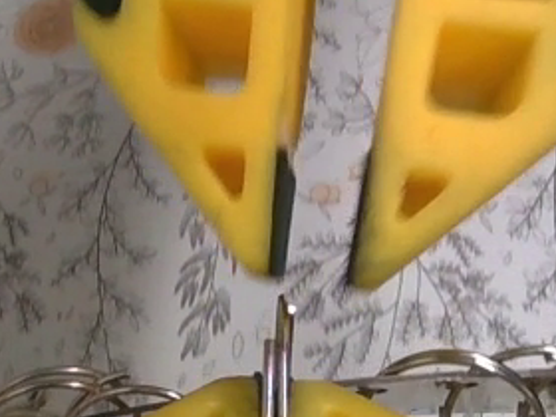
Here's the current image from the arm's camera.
Checking: how far is the spot at (451,221) from the spot at (4,362), in m? Format: JSON
Answer:
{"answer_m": 0.284}
In terms of distance from the camera, does the spot at (451,221) exceed the spot at (4,362)? Format: JSON
Answer:
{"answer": false}
camera to the spot at (185,86) distance pls
[m] Format: JSON
Answer:
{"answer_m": 0.096}
From where this photo was taken, how far away is the spot at (473,167), in m? Format: JSON
Answer:
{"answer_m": 0.088}
Tell me the distance between the camera and the spot at (106,338). [m] Format: JSON
Answer:
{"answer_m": 0.333}
Could you tell me how far apart the spot at (193,358) and the spot at (106,338) really are, in m? Format: JSON
Answer:
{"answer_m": 0.039}
depth from camera for the spot at (304,173)
[m] Format: JSON
Answer:
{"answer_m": 0.358}
